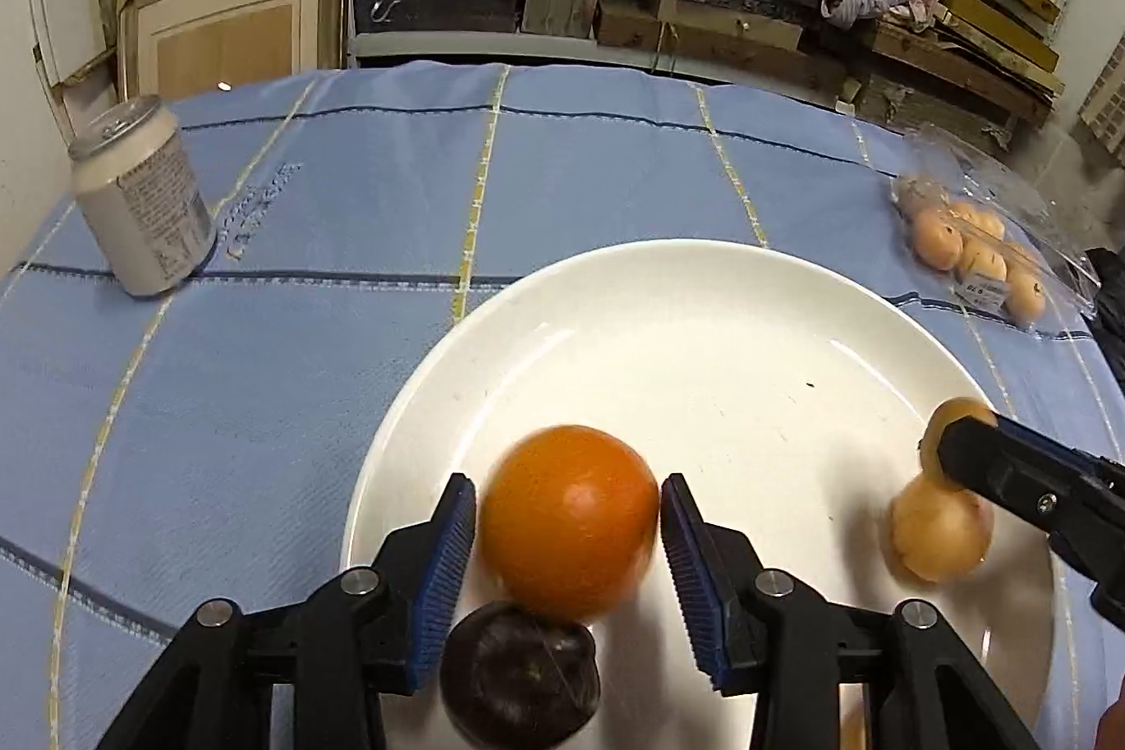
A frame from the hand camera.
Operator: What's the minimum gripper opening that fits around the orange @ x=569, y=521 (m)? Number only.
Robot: 0.042
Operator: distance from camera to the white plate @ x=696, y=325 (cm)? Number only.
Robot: 20.0
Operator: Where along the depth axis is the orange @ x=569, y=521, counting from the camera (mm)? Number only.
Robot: 103
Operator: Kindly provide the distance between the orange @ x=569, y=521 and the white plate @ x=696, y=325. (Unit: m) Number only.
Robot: 0.119
